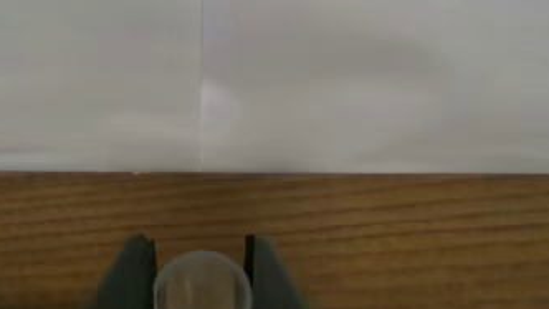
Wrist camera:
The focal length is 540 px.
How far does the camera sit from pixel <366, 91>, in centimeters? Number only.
26.9
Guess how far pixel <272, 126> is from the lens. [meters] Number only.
0.280
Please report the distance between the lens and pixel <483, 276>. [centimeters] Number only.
27.3
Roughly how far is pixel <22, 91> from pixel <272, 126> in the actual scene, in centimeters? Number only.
12.7
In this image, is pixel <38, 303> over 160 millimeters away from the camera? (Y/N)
Y
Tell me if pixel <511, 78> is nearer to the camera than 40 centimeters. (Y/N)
Y
